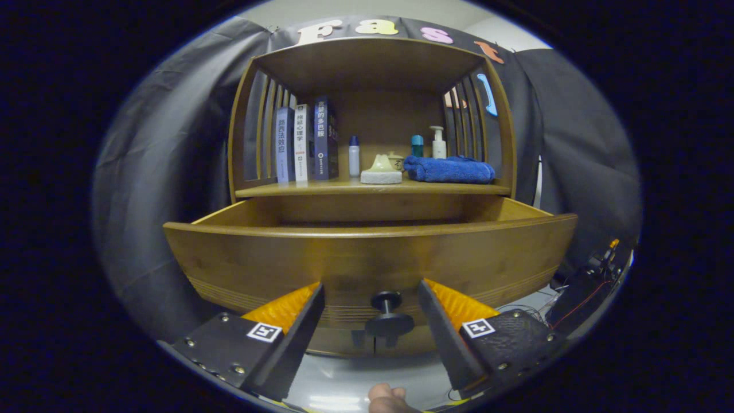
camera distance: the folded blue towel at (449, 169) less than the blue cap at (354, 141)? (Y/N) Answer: Y.
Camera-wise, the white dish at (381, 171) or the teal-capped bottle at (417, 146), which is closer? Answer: The white dish.
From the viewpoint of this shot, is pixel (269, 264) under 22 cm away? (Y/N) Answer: Y.
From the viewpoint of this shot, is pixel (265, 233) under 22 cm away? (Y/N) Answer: Y.
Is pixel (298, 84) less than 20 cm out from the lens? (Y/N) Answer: N.
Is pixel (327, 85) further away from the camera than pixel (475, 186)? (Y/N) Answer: Y.
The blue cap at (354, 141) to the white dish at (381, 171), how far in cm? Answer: 26.3 cm.
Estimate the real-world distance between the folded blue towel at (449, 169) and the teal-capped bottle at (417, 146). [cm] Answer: 22.1 cm.
